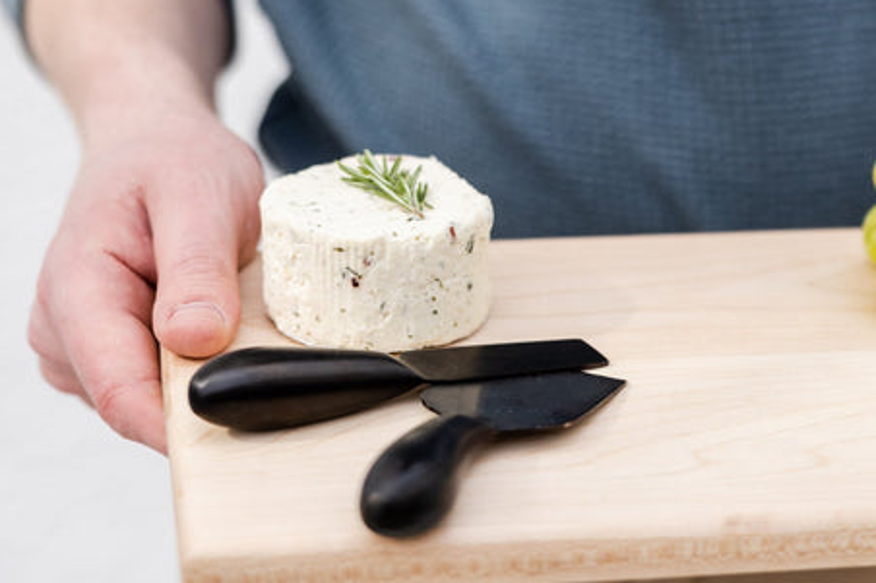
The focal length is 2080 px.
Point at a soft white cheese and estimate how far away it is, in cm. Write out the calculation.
Location: (375, 260)
Edge pixels: (262, 254), (487, 268)
Size in the image = sqrt((487 - 262)^2 + (268 - 254)^2) = 225 px
True size ≈ 7.6 cm
Depth = focal length * true size / size in the image = 2080 * 7.6 / 225 = 70.3 cm
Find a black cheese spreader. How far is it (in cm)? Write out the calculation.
Location: (359, 378)
Edge pixels: (188, 394), (595, 351)
Size in the image = sqrt((595 - 188)^2 + (394 - 351)^2) = 409 px
True size ≈ 12.9 cm
Depth = focal length * true size / size in the image = 2080 * 12.9 / 409 = 65.6 cm
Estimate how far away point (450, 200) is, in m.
0.715
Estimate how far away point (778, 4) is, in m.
0.806
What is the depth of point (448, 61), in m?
0.825
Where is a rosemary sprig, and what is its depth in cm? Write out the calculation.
Location: (388, 181)
Edge pixels: (340, 161), (431, 204)
Size in the image = sqrt((431 - 340)^2 + (204 - 161)^2) = 101 px
True size ≈ 3.4 cm
Depth = focal length * true size / size in the image = 2080 * 3.4 / 101 = 70.0 cm
